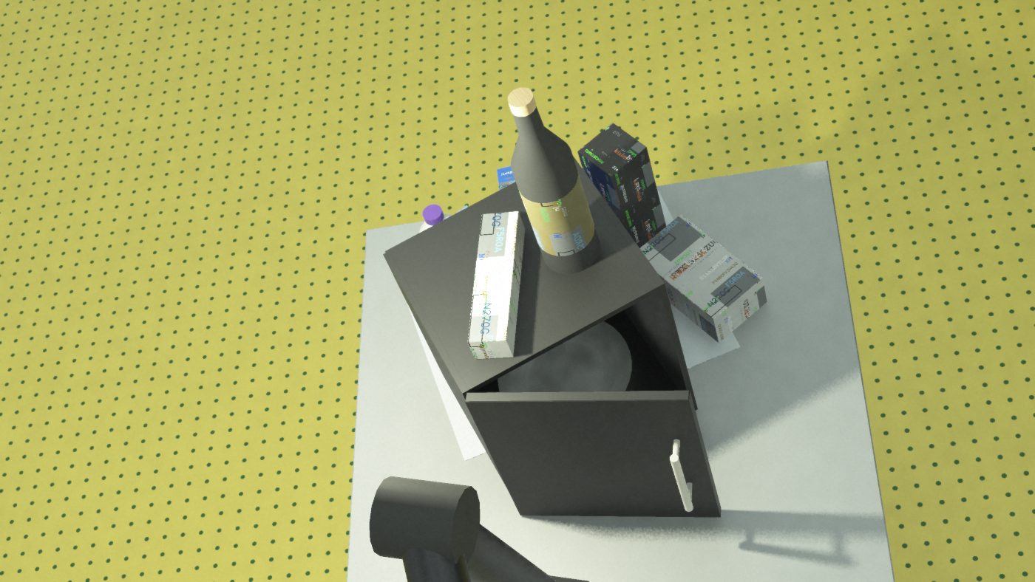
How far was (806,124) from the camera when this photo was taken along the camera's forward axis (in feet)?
10.97

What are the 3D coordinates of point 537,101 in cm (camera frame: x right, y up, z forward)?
(4.3, 41.9, 355.2)

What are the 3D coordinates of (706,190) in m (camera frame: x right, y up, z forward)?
(0.293, 0.157, 2.496)

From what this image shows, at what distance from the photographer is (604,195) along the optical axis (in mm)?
2368

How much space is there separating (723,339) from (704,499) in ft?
0.96

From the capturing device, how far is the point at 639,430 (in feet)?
6.55

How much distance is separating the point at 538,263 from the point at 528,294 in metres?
0.05

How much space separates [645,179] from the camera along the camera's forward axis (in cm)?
235.4

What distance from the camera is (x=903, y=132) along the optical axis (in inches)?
129.00

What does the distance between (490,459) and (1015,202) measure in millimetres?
1366

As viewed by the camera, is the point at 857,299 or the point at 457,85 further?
the point at 457,85

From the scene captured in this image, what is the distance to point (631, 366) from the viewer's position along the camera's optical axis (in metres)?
2.33

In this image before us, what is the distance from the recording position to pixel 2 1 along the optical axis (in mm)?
4177

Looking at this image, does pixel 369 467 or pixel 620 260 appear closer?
pixel 620 260

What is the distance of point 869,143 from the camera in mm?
3280

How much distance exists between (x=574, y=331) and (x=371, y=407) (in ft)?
1.64

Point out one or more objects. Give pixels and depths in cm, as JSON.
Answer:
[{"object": "bottle", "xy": [551, 190], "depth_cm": 193.1}]
